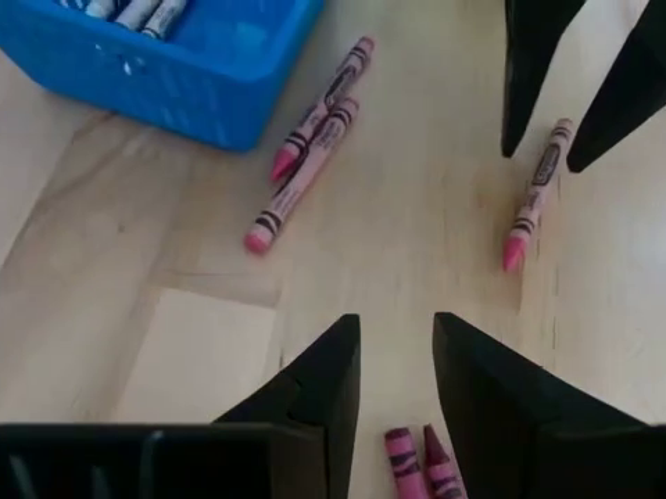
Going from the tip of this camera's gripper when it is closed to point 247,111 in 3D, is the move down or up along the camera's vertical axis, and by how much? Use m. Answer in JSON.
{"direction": "up", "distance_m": 0.066}

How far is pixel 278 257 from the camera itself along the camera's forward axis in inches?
6.67

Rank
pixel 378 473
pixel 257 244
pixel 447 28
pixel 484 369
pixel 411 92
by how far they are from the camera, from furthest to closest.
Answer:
pixel 447 28 > pixel 411 92 > pixel 257 244 > pixel 378 473 > pixel 484 369

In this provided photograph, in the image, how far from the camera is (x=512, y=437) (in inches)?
2.46

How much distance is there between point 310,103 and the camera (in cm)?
20.3

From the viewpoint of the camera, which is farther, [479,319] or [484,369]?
[479,319]

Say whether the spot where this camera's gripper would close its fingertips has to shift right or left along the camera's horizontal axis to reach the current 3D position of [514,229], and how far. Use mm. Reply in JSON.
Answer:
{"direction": "right", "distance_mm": 59}

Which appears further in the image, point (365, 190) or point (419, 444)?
point (365, 190)

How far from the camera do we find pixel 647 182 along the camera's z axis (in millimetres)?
213

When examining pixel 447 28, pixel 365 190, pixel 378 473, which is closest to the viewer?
pixel 378 473

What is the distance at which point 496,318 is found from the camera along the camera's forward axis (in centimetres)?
17.1

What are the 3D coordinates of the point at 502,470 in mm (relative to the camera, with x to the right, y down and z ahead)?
(26, 34, 66)

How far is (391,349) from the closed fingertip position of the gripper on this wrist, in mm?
55

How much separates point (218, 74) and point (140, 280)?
7.4cm

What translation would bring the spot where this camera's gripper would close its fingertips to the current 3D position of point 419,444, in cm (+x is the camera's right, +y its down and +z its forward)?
(1.2, 4.6, 3.9)

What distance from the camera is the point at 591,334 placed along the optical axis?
17.3cm

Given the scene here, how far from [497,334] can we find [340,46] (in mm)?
155

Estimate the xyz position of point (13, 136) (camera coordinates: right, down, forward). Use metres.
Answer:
(-0.120, -0.043, 0.176)

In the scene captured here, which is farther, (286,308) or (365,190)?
(365,190)

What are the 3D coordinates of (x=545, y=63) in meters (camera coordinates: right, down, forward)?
(0.074, -0.065, 0.151)

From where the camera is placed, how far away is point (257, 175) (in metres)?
0.18

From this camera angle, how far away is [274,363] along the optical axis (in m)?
0.15

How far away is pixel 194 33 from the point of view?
20.9cm

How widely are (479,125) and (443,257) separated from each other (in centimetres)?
7.6

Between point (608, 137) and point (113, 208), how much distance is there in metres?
0.19

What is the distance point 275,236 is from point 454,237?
0.07 m

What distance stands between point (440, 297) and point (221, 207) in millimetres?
91
